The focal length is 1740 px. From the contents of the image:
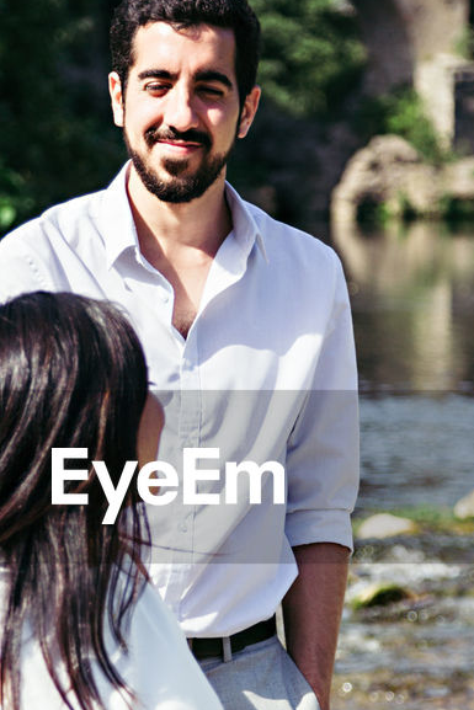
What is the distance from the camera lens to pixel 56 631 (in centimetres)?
159

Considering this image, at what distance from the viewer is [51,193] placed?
42.7 ft

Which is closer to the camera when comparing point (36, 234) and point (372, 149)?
point (36, 234)

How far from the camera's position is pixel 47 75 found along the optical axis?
13.3 metres

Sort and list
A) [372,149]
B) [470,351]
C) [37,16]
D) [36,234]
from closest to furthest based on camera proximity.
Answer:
[36,234] → [37,16] → [470,351] → [372,149]

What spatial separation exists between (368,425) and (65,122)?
3295 millimetres

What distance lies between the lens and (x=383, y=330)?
58.2 ft

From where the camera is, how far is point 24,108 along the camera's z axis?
13.1 metres

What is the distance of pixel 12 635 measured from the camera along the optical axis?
1571 mm

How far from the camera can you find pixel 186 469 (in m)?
2.37

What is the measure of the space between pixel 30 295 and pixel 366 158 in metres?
31.6

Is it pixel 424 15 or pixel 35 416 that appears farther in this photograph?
pixel 424 15

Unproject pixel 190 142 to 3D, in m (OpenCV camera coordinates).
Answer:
(-0.06, -0.29, 2.40)

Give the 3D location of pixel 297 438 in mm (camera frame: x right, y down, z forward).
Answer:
(86, 120, 2497)

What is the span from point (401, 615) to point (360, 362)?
7689mm

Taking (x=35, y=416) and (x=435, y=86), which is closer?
(x=35, y=416)

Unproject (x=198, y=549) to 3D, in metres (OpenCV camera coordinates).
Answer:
(-0.05, 0.26, 2.34)

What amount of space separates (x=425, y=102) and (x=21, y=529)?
34.5 m

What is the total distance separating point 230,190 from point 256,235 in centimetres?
14

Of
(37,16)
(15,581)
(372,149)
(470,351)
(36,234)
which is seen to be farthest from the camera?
(372,149)

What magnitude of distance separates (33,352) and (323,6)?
126 feet

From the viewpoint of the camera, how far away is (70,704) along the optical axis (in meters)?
1.58

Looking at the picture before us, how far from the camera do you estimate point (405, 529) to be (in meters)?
9.66
